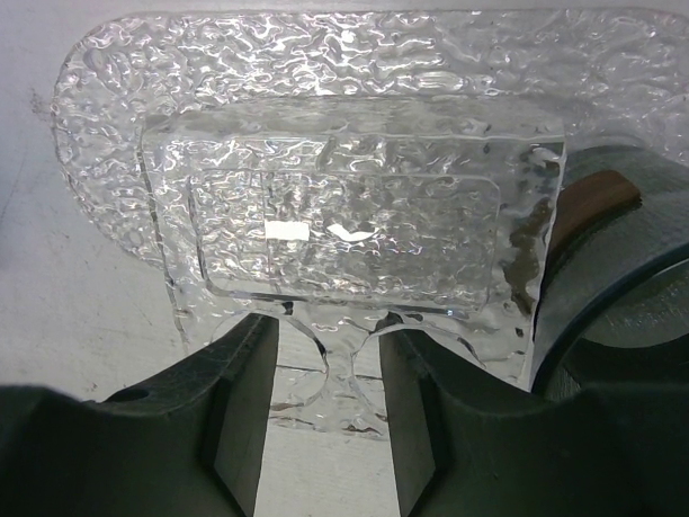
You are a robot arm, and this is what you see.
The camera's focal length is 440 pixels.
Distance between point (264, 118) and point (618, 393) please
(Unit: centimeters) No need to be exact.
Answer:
10 cm
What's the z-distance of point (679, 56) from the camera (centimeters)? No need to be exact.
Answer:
15 cm
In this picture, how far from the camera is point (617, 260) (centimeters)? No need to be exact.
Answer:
8 cm
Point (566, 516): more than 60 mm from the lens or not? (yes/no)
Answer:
no
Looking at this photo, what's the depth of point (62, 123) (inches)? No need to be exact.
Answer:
8 in
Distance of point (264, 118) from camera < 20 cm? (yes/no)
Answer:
yes
